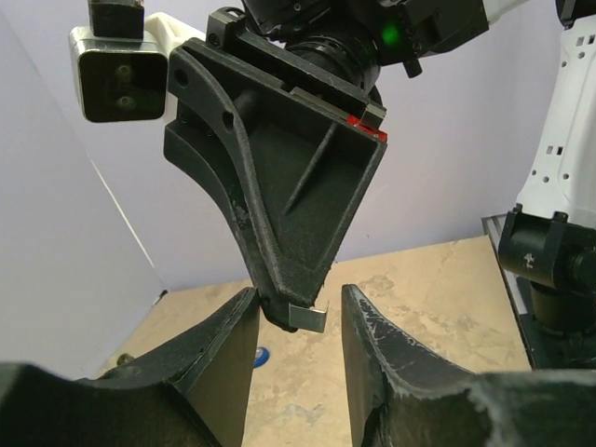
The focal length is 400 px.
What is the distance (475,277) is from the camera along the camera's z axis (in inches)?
23.10

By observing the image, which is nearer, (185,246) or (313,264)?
(313,264)

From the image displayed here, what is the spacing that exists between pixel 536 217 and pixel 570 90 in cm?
12.4

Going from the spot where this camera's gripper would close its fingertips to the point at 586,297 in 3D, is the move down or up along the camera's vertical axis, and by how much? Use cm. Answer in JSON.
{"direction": "down", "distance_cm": 4.9}

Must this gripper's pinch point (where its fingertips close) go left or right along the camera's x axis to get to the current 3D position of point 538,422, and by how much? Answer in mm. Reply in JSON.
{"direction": "right", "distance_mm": 18}

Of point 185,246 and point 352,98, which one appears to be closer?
point 352,98

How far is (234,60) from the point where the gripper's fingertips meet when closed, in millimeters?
104

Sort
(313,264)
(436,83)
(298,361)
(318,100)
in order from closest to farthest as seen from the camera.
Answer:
(313,264)
(318,100)
(298,361)
(436,83)

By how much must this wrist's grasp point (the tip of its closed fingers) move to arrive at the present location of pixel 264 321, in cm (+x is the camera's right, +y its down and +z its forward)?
(-5.7, 14.1, 53.5)

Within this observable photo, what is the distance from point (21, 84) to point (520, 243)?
0.855 metres

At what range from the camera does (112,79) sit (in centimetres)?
20.2

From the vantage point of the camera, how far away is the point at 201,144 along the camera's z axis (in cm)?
19.4

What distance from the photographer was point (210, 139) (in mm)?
197

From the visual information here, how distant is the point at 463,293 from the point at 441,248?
0.142m

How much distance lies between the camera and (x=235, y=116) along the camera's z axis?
0.530ft

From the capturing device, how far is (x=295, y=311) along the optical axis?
136 millimetres

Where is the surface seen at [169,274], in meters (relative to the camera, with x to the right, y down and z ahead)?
(-0.297, 0.119, 0.951)

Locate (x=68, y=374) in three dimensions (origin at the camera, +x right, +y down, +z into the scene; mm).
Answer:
(-400, 265, 715)

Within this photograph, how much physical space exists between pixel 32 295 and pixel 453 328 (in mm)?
675

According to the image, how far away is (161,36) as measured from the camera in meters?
0.202

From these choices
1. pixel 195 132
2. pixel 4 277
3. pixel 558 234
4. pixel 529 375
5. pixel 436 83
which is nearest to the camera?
pixel 529 375

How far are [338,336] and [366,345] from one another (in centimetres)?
51.5

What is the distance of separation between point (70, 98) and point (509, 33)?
0.788 metres

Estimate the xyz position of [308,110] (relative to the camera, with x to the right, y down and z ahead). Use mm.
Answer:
(5, -47, 169)

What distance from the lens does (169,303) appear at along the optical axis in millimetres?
891

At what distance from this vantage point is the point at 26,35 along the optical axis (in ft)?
2.502

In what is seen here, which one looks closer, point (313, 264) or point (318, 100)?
point (313, 264)
